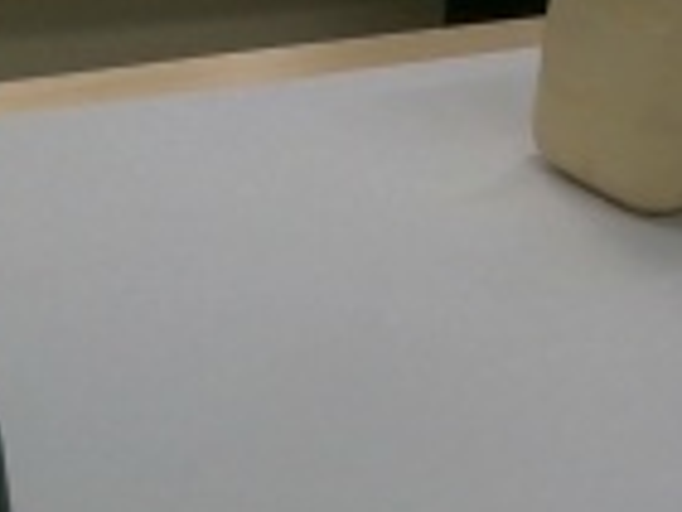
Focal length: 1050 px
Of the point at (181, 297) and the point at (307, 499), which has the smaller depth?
the point at (307, 499)
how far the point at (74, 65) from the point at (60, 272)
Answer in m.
1.377 meters
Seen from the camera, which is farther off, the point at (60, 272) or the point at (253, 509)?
the point at (60, 272)
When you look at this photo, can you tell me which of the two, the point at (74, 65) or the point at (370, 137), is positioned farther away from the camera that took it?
the point at (74, 65)
